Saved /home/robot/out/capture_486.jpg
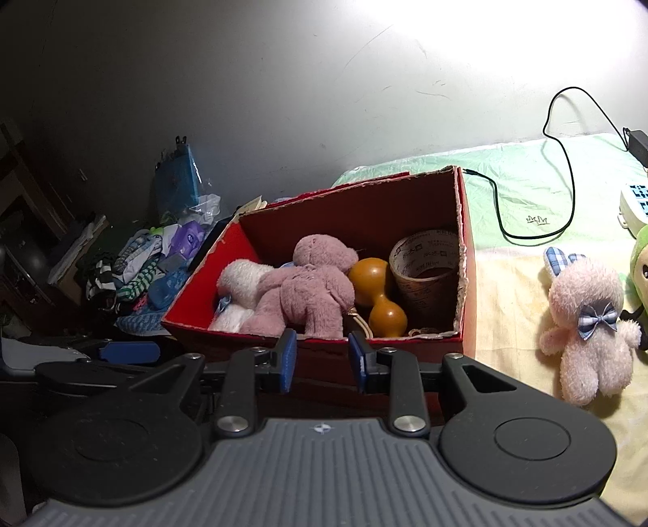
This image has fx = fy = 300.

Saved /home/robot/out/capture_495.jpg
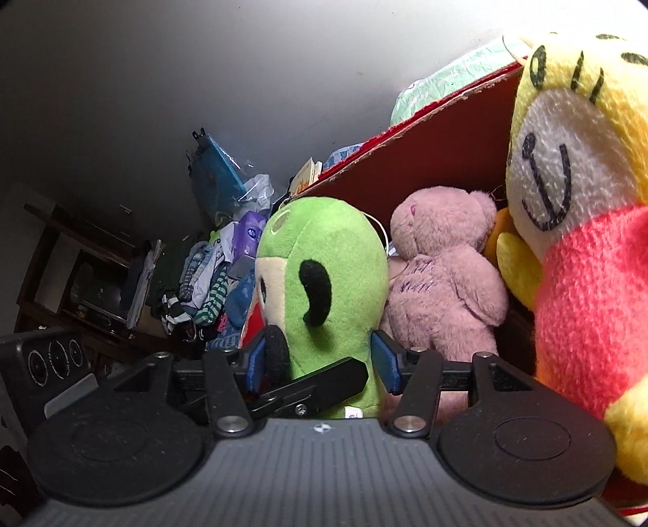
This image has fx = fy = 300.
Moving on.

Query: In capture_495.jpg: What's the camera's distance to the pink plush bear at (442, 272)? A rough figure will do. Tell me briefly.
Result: Somewhere near 16cm.
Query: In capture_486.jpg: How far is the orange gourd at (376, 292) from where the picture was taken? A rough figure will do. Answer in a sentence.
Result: That's 31cm.
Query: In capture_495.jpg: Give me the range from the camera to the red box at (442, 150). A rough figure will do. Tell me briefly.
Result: About 18cm.
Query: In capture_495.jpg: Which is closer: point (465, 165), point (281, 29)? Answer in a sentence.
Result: Point (465, 165) is nearer.
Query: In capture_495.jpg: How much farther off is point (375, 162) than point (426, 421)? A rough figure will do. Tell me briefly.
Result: 15cm, approximately.
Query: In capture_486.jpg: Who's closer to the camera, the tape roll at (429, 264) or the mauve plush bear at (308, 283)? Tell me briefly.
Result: Should be the mauve plush bear.
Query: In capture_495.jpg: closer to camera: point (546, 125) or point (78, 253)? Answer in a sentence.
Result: Pretty sure it's point (546, 125).
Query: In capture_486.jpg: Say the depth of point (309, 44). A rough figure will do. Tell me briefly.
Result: 50cm, roughly.
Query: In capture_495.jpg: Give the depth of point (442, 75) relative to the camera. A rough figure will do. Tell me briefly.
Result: Around 40cm.
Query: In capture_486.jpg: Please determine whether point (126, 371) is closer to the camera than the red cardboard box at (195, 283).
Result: yep
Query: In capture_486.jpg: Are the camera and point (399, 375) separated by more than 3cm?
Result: yep
